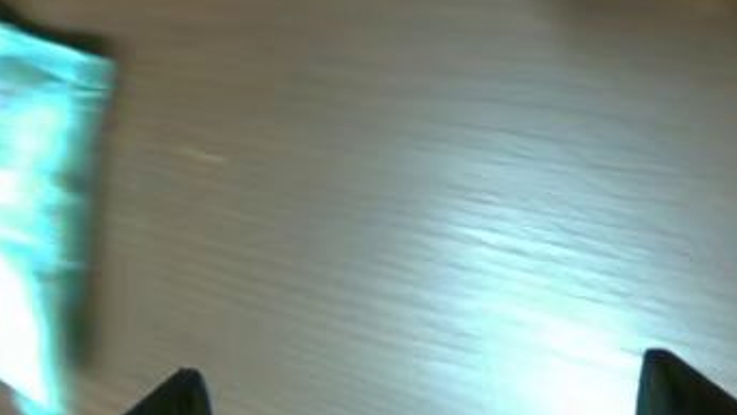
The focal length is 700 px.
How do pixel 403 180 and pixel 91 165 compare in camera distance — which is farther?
pixel 91 165

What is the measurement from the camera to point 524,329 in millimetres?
175

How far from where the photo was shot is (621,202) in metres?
0.153

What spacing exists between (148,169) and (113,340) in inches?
2.71

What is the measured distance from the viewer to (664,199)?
14.9 cm

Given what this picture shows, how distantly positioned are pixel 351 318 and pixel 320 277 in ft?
0.046

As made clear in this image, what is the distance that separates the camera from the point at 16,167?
20.9cm

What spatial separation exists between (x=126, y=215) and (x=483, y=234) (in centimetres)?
11.6

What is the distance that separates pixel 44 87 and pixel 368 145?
9.9 centimetres

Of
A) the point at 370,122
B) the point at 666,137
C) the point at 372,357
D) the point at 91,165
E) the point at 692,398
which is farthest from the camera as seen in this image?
the point at 91,165

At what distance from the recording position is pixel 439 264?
0.590 feet

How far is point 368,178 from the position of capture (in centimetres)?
18.1

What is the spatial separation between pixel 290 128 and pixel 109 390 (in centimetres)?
13.2

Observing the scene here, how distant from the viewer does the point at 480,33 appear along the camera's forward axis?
0.155 m

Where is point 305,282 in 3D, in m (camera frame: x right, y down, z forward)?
(-0.017, 0.021, 0.201)

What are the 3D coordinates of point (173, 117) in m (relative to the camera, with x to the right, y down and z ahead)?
(-0.055, -0.026, 0.203)

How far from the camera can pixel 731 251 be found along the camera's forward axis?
14.6 centimetres

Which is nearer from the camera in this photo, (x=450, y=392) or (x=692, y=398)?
(x=692, y=398)

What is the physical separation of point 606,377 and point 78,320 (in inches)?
7.01

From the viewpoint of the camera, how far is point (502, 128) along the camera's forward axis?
0.525ft

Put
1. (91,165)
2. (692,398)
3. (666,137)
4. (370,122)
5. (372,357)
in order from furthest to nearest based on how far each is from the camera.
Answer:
1. (91,165)
2. (372,357)
3. (370,122)
4. (666,137)
5. (692,398)

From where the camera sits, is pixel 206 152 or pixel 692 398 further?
pixel 206 152

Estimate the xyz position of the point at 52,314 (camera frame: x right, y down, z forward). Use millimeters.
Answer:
(-103, 35, 239)
